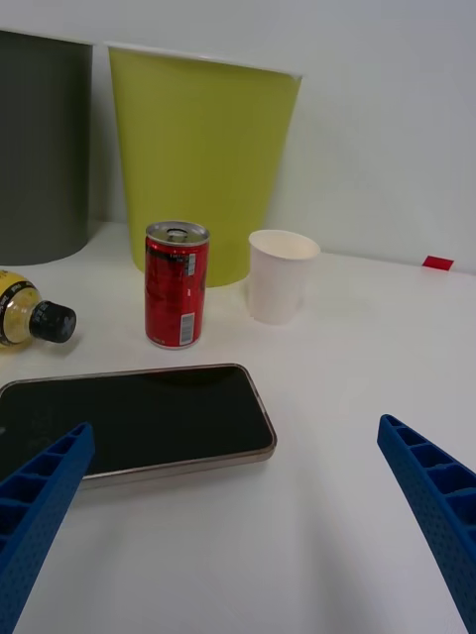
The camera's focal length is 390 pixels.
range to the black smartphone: 9.3 in
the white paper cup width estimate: 2.3 in
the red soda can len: 4.4 in
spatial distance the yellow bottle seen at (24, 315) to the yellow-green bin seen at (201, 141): 8.6 in
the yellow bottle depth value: 12.0 in
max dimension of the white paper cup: 3.9 in
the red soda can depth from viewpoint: 11.7 in
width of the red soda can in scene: 2.0 in
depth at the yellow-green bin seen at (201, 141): 14.2 in
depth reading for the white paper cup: 14.4 in
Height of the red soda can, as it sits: 4.1 in
